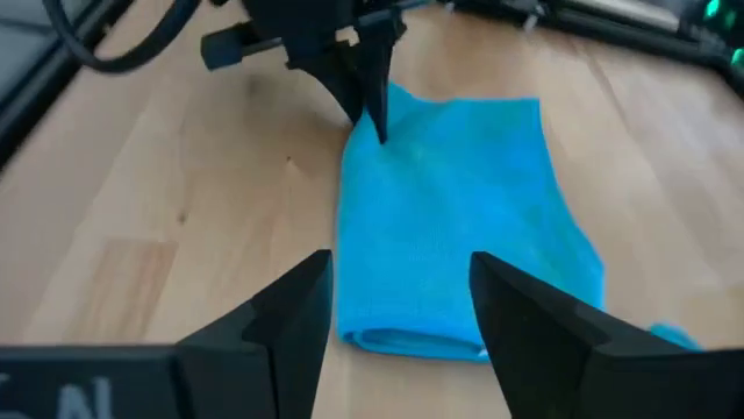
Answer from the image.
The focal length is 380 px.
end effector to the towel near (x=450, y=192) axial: 0.152m.
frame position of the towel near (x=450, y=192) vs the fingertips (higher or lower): Higher.
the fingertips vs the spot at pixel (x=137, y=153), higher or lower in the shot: Lower.
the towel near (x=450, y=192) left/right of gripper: Right.
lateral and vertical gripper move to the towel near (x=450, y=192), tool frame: Right: 0.042m, down: 0.026m.
